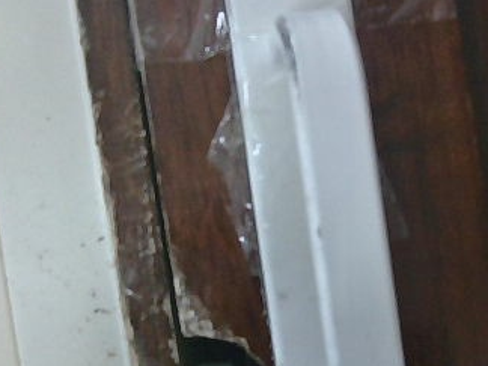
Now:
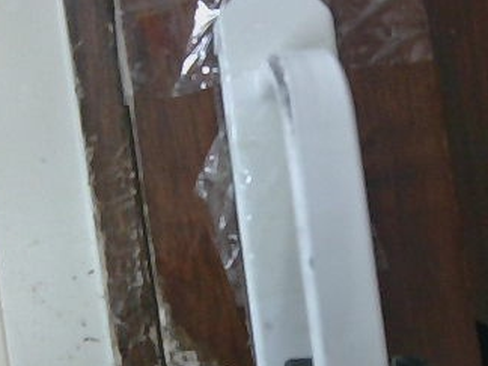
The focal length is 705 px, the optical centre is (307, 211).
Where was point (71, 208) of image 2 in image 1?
[79, 170]
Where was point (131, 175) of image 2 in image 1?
[141, 134]
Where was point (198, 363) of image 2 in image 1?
[213, 333]
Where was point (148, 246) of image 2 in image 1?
[161, 213]
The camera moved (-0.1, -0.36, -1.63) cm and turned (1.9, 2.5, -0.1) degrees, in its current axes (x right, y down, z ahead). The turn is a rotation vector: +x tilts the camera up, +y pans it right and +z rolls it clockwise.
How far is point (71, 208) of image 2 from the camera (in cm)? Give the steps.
Same point in image 1: (79, 170)
Lens distortion: small
With the camera's turn undone = (79, 170) rotated by (-1.9, -2.5, 0.1) degrees = (45, 193)
Shift in x = 45 - 71 = -26 px
Pixels from centre = 45 - 307 = -262 px
Depth = (focal length × move right - pixels from centre × move ahead) / shift = (705 × (-0.1) - (-262) × (-1.63)) / (-26) = (-70.5 - 427.06) / (-26) = -497.56 / (-26) = 19.1 cm
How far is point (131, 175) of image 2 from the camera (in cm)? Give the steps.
Same point in image 1: (141, 134)
Lens distortion: small
With the camera's turn undone = (141, 134) rotated by (-1.9, -2.5, 0.1) degrees = (109, 157)
Shift in x = 109 - 131 = -22 px
Pixels from centre = 109 - 307 = -198 px
Depth = (focal length × move right - pixels from centre × move ahead) / shift = (705 × (-0.1) - (-198) × (-1.63)) / (-22) = (-70.5 - 322.74) / (-22) = -393.24 / (-22) = 17.9 cm
